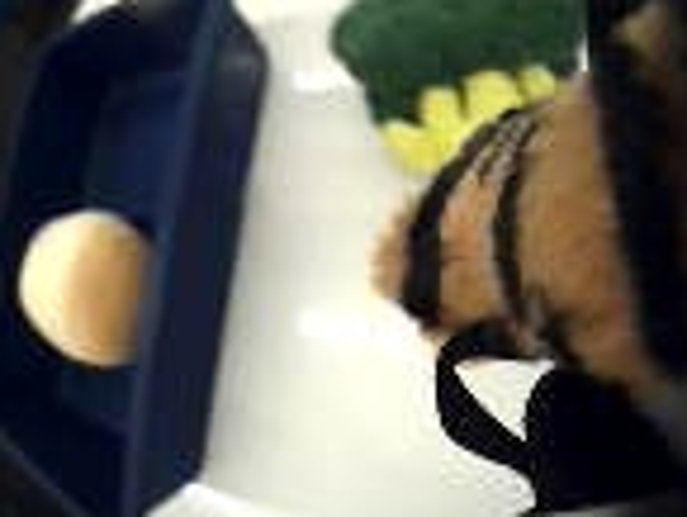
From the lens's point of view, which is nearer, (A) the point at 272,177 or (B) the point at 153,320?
(B) the point at 153,320

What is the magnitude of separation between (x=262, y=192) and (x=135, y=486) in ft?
0.742

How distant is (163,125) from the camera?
0.968 feet

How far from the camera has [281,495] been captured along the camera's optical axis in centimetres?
25.7

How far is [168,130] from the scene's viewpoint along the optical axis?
293mm

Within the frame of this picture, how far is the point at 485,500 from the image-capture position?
22.7 cm

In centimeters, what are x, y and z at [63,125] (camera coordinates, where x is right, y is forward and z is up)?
(-27.2, 28.1, 13.8)

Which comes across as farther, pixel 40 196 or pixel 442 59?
pixel 40 196

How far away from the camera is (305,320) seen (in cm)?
26.5

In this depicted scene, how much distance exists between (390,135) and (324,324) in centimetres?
13.3

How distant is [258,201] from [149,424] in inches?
7.10

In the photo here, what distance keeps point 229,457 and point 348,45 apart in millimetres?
307

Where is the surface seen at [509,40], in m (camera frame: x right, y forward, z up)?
(0.094, 0.175, 0.108)

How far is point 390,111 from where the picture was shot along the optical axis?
0.217 m

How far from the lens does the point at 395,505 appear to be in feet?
0.784

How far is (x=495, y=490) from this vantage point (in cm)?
22.6

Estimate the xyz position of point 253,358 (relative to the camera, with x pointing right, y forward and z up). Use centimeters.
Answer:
(-6.5, 27.1, -7.7)

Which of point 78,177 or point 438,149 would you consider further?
point 78,177

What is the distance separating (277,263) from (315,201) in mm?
54

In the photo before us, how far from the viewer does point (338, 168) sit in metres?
0.268

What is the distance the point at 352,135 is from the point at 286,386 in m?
0.190
